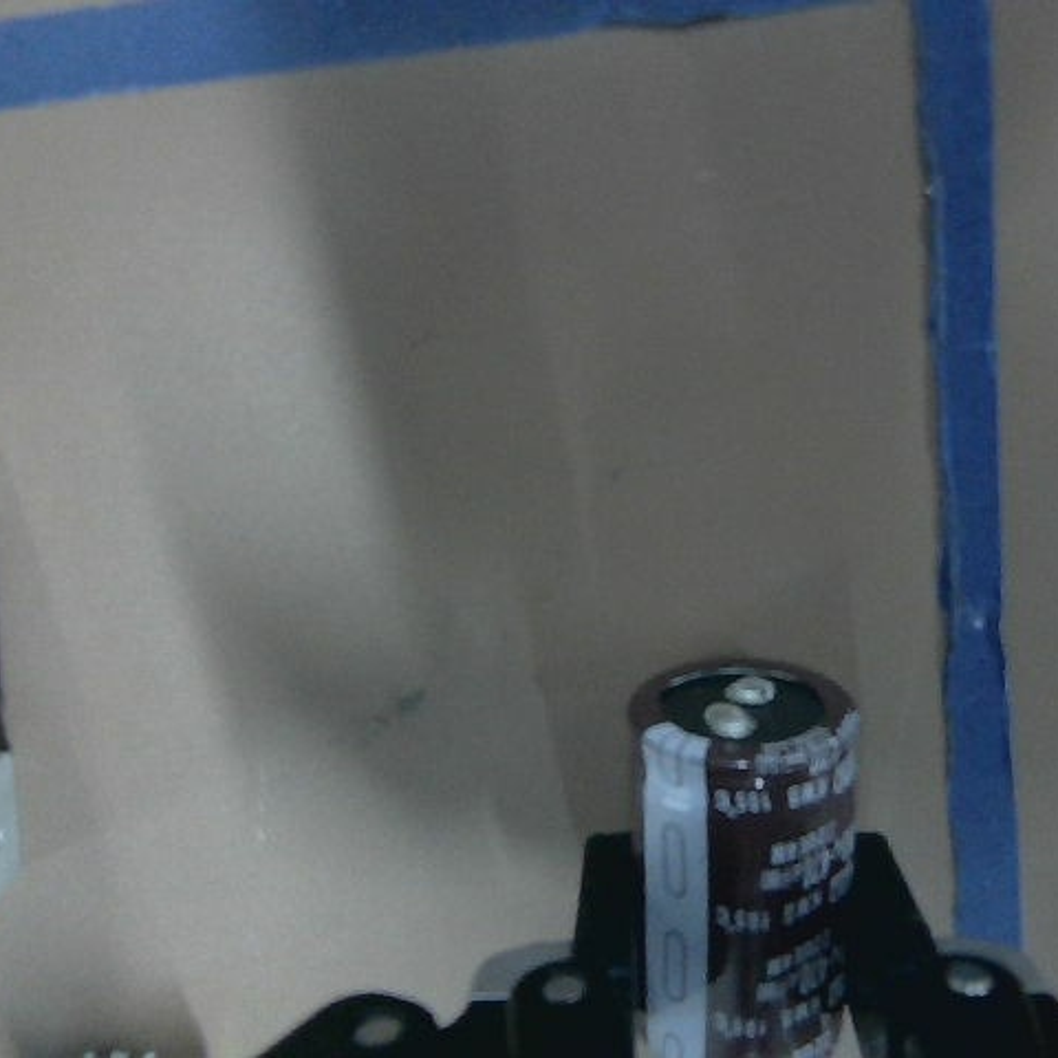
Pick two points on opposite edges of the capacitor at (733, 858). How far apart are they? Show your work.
Actual span ≈ 2.8 cm
Opposite edges: (640, 858), (851, 858)
Apparent span = 851 - 640 = 211 px
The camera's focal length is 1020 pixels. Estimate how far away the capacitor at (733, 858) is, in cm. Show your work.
Depth = focal length × actual span / apparent span = 1020 × 2.8 / 211 = 13.5 cm
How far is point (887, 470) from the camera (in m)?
0.145
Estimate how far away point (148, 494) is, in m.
0.141
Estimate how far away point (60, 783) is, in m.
0.154
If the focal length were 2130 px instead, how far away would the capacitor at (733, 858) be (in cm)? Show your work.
Depth = focal length × actual span / apparent span = 2130 × 2.8 / 211 = 28.3 cm
